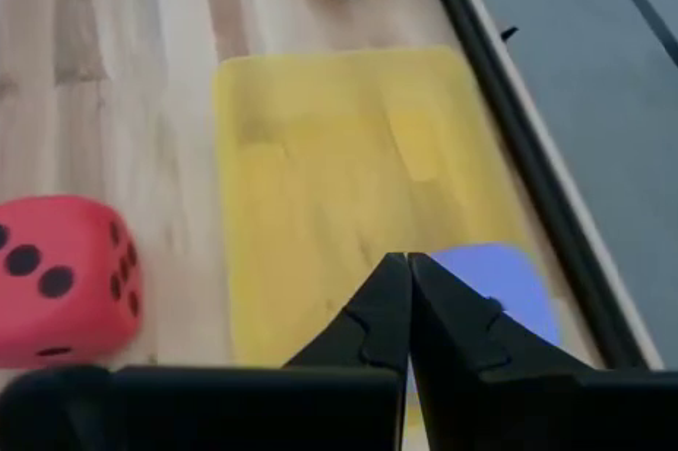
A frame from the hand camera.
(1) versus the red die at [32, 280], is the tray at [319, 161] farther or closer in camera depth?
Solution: farther
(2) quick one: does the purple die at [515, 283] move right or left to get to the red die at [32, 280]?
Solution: left
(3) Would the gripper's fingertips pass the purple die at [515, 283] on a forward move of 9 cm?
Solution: no
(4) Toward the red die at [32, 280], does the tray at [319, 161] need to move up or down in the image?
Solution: down
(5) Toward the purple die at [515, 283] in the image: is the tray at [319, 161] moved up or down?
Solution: down
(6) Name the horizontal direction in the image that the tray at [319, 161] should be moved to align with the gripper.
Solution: right
